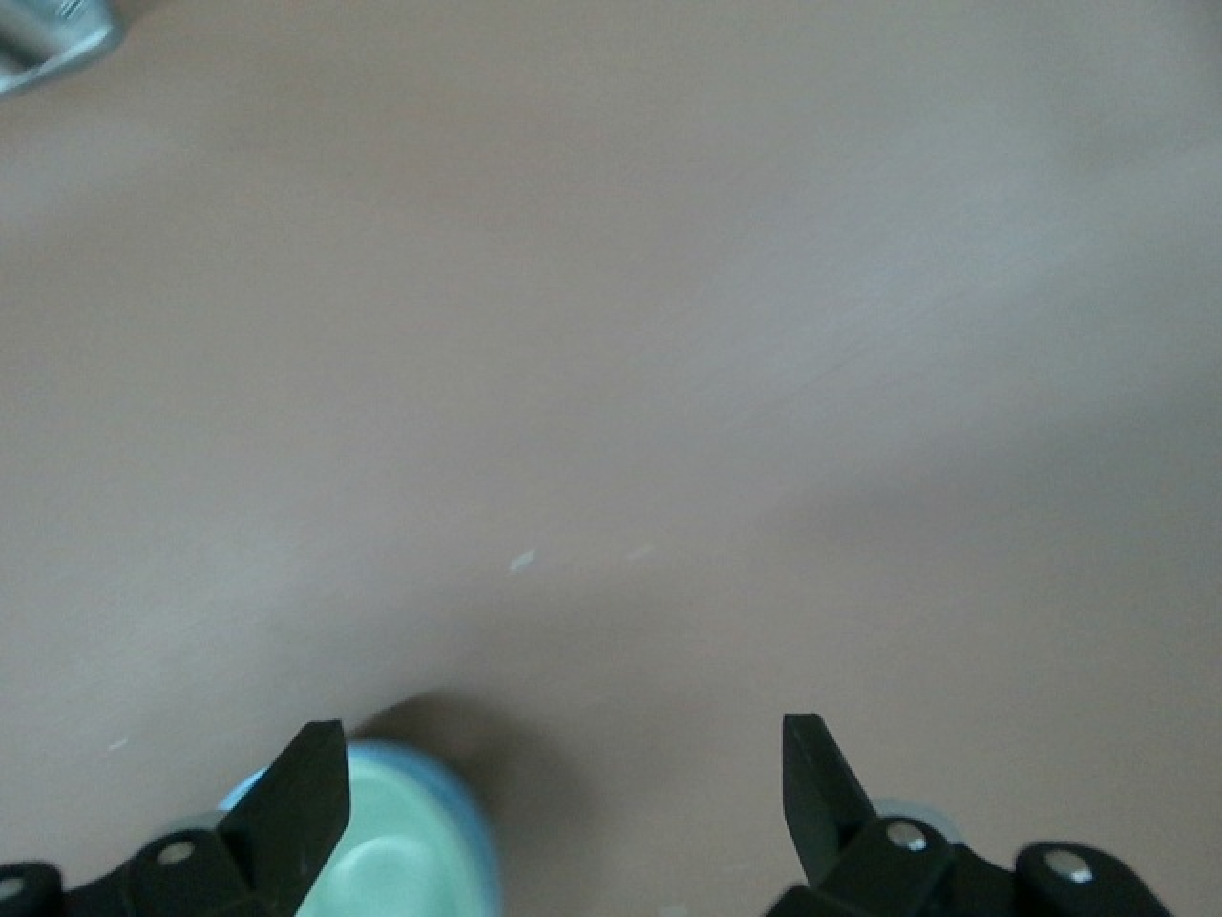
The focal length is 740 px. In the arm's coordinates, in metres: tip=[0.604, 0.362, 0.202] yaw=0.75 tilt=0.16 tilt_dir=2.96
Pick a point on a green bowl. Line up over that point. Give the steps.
Green bowl: pixel (394, 868)
Where the gripper would land: (629, 592)
Gap right in the image ~ -0.105 m
Gap up in the image ~ -0.118 m
Image right, in the arm's axes = (cos(yaw), sin(yaw)) = (cos(0.75), sin(0.75)) = (0.732, 0.682)
Image up, in the arm's axes = (-sin(yaw), cos(yaw)) = (-0.682, 0.732)
Move = gap right * image right + gap up * image up = -0.105 * (0.732, 0.682) + (-0.118) * (-0.682, 0.732) = (0.004, -0.158) m
Goal = tip + move = (0.604, 0.362) + (0.004, -0.158) = (0.608, 0.204) m
Distance to move = sqrt(0.004**2 + (-0.158)**2) = 0.158 m
Already lined up (within 0.02 m)? 0.158 >= 0.02, so no
